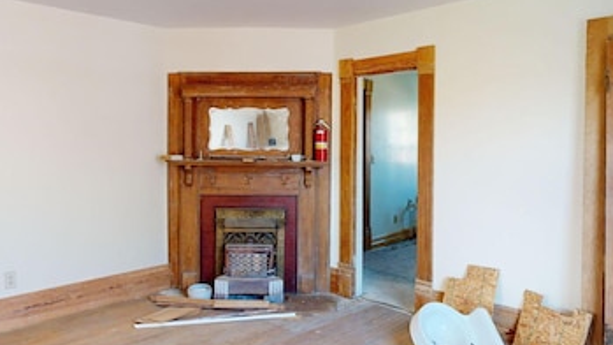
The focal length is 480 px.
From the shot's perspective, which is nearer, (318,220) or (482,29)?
(482,29)

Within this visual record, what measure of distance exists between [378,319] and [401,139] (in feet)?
11.5

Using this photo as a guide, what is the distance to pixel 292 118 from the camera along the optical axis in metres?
4.36

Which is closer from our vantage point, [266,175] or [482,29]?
[482,29]

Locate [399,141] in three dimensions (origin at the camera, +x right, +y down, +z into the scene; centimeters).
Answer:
(124, -43, 686)

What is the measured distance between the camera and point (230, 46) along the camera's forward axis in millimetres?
4241

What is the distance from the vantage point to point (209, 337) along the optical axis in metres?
3.35

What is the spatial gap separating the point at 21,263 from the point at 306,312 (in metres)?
2.21

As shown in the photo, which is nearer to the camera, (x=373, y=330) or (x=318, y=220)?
(x=373, y=330)

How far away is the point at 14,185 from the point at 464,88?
3360 mm

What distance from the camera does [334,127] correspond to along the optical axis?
4.37m

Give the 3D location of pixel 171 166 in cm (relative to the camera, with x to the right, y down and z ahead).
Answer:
(-126, -6, 431)

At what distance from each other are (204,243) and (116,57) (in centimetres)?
181

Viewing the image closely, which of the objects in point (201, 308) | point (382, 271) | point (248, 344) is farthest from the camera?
point (382, 271)

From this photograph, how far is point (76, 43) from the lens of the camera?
3.61 meters

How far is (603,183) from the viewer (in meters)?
3.05

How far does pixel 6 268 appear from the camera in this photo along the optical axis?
331cm

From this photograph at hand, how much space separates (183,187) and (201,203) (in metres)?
0.22

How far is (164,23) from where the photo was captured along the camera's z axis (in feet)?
13.2

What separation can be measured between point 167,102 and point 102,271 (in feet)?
5.16

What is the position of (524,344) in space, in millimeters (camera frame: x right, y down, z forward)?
(1362, 1086, 3306)

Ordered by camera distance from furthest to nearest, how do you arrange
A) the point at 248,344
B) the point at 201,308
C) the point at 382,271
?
the point at 382,271 > the point at 201,308 > the point at 248,344

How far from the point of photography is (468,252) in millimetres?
3699
